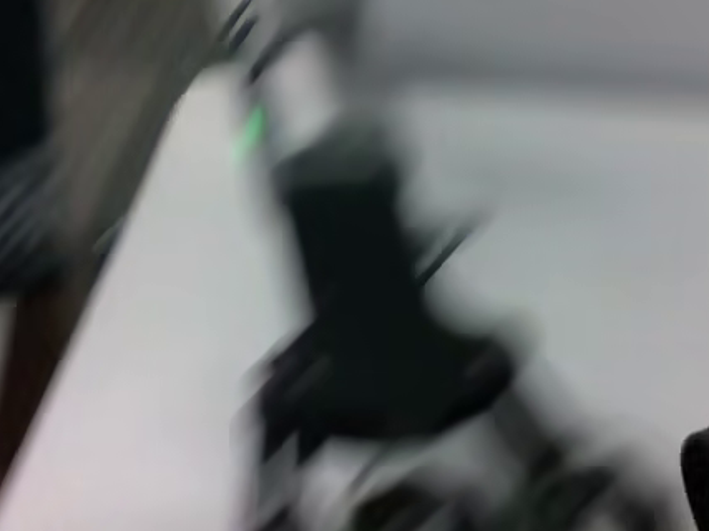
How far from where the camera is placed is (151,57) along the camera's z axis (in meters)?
2.11

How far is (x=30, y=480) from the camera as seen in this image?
1.577 feet

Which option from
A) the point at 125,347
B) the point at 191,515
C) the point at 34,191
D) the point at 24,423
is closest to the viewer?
the point at 191,515

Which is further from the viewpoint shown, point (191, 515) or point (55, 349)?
point (55, 349)

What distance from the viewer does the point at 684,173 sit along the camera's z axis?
0.64 metres

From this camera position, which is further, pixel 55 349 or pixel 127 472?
pixel 55 349

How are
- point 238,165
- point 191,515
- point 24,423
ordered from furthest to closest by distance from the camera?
1. point 24,423
2. point 238,165
3. point 191,515

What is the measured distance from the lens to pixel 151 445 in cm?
49.4

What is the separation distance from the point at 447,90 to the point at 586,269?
0.19 metres

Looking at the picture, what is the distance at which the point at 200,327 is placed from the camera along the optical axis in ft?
1.80

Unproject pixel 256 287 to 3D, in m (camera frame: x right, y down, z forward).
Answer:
(-0.055, 0.013, 0.569)

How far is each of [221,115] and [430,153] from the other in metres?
0.15

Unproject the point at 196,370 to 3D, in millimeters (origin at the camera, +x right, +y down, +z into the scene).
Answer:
(-81, 54, 526)

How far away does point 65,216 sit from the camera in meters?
0.89

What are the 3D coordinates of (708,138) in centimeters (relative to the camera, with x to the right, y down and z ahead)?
(23.6, -8.5, 66.2)

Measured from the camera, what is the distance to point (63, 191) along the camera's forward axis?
35.90 inches

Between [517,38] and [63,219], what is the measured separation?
0.42m

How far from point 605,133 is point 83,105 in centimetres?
151.4

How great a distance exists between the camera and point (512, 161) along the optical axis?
0.65 meters

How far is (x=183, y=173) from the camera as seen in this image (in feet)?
2.10

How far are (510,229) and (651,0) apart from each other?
21.9cm

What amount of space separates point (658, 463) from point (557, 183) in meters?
0.21
